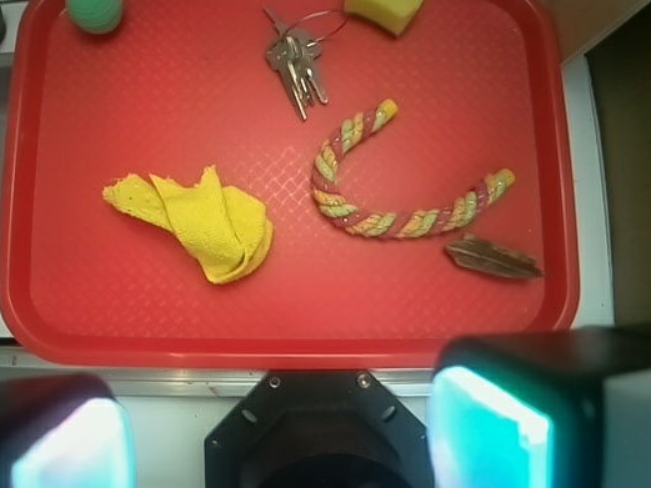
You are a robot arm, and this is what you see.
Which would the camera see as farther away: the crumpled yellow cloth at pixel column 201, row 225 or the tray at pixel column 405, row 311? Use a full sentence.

Between the crumpled yellow cloth at pixel column 201, row 225 and the tray at pixel column 405, row 311, the more distant from the lens is the tray.

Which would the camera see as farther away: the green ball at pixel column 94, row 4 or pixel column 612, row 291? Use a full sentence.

Between the green ball at pixel column 94, row 4 and pixel column 612, row 291, the more distant from the lens is pixel column 612, row 291.

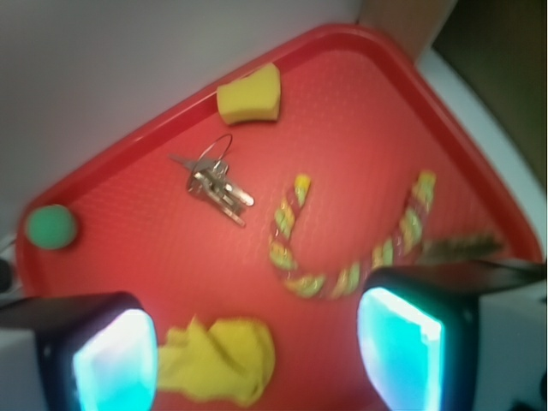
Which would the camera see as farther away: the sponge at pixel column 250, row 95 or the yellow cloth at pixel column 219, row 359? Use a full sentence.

Between the sponge at pixel column 250, row 95 and the yellow cloth at pixel column 219, row 359, the more distant from the lens is the sponge.

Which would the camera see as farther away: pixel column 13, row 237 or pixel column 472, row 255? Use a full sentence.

Between pixel column 13, row 237 and pixel column 472, row 255, the more distant from the lens is pixel column 13, row 237.

